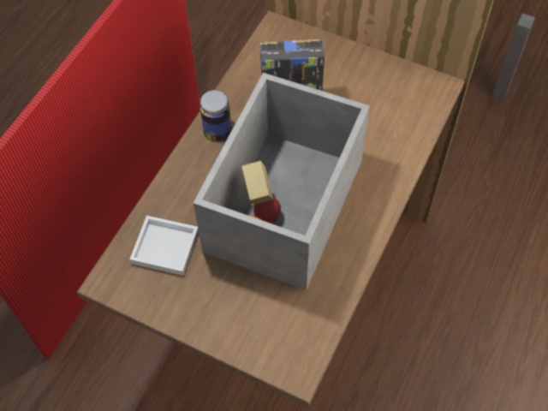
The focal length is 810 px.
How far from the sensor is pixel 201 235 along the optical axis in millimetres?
1825

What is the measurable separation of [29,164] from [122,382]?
2.711ft

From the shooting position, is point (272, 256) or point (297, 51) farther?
point (297, 51)

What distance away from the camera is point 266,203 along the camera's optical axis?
6.171 feet

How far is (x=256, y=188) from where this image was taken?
1827mm

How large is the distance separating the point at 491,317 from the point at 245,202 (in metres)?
1.067

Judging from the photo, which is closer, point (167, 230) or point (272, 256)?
point (272, 256)

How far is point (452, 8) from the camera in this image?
197.6 cm

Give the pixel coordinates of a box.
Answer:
[257, 182]

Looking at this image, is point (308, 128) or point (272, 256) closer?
point (272, 256)

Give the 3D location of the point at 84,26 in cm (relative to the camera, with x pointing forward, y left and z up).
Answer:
(327.8, 76.3, 71.8)

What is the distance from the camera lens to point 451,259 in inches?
107.09

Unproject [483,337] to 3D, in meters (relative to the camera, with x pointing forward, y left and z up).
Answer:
(2.575, -0.661, -0.418)

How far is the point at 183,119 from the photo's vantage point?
2.807 meters

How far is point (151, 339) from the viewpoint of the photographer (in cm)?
258.3

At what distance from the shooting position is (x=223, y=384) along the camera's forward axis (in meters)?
2.504

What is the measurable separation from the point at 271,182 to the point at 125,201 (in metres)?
0.794

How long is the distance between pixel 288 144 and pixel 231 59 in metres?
1.224
